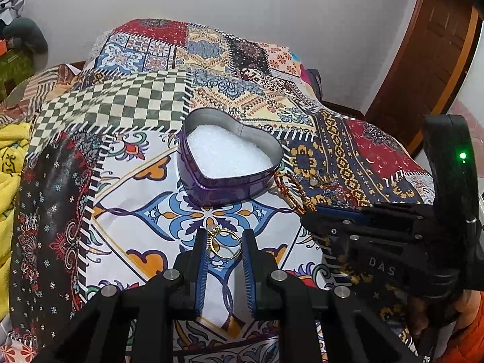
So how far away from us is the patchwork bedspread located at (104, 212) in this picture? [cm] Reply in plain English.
Close to 13.8 cm.

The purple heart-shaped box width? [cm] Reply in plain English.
8.5 cm or so.

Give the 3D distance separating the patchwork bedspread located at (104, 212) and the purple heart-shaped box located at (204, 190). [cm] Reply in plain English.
About 8.0 cm, straight-line.

